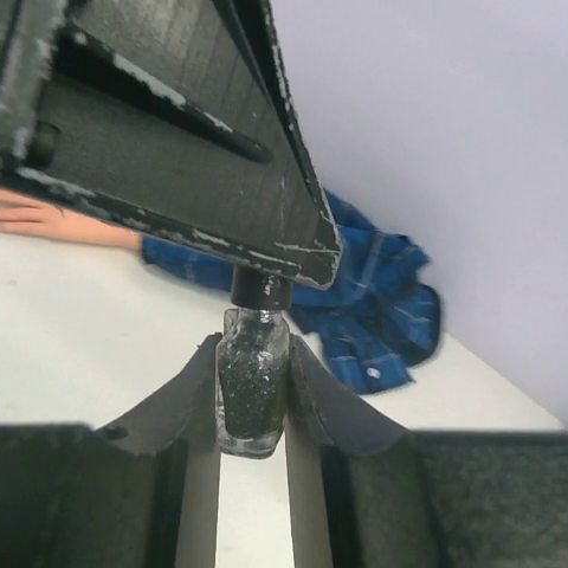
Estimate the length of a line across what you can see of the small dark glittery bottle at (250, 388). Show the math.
Physical span ≈ 3.8 cm
Opposite edges: (246, 456), (255, 310)
Apparent span = √((255 − 246)² + (456 − 310)²) = 146 px
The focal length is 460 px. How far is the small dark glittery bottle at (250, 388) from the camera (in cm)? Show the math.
Distance from the camera = focal length × physical span ÷ apparent span = 460 × 3.8 ÷ 146 = 12.0 cm
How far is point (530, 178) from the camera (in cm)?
61.2
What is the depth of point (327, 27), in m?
0.61
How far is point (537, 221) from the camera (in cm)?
64.0
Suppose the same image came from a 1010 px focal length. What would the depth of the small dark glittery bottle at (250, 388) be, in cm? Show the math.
Distance from the camera = focal length × physical span ÷ apparent span = 1010 × 3.8 ÷ 146 = 26.3 cm
